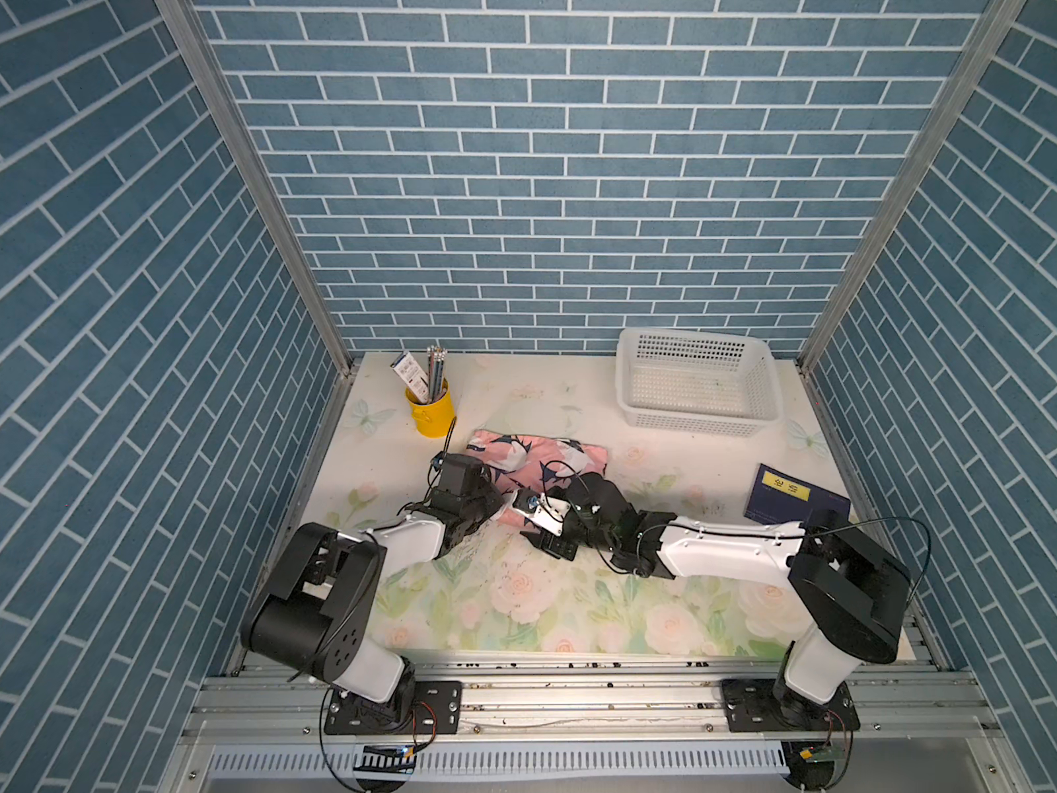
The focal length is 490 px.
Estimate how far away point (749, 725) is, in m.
0.734
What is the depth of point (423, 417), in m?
1.012
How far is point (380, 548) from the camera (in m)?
0.493
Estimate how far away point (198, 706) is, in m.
0.759
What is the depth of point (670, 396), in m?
1.160
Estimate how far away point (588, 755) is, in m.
0.717
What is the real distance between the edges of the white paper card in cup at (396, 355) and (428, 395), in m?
0.108
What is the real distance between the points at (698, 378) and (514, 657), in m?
0.748
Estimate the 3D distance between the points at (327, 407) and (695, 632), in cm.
96.1
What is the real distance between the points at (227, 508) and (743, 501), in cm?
95.0
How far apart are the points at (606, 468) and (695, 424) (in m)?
0.214
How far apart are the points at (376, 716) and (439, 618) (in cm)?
17.8
